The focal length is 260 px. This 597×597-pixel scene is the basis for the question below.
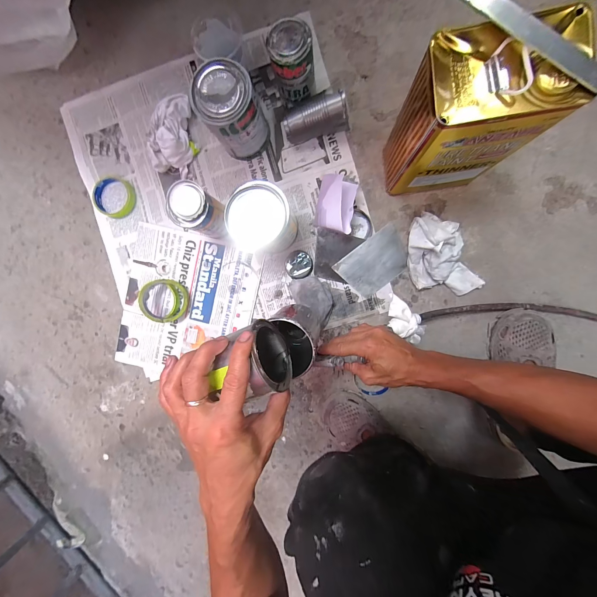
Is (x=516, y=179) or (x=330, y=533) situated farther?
(x=516, y=179)

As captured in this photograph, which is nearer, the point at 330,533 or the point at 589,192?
the point at 330,533

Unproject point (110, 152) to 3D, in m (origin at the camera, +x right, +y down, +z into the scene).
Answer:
(-0.410, -0.319, 0.582)

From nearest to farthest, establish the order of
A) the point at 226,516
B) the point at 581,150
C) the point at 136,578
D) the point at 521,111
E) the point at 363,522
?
the point at 363,522
the point at 226,516
the point at 521,111
the point at 581,150
the point at 136,578

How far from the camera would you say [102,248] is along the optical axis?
60.8cm

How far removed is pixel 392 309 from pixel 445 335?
192 millimetres

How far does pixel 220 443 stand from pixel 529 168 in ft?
2.288

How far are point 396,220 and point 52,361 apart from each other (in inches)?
33.30

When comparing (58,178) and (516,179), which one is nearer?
(516,179)

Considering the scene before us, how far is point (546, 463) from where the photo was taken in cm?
31.7

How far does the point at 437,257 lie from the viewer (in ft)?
1.629

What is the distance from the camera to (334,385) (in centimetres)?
57.7

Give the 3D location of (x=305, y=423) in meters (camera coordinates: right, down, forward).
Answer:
(0.016, 0.277, 0.590)

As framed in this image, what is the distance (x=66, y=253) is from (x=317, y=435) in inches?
27.72

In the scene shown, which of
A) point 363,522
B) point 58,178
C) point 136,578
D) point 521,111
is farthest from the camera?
point 136,578

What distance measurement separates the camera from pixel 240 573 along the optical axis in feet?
0.844

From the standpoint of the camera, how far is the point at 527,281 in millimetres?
515

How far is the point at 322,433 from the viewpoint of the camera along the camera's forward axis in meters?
0.586

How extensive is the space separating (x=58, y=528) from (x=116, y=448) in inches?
10.26

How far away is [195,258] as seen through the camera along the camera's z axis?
582 millimetres

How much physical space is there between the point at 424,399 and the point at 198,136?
73.0 centimetres

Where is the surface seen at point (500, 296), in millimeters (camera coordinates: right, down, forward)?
(398, -5, 512)

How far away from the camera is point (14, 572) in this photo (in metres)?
0.709
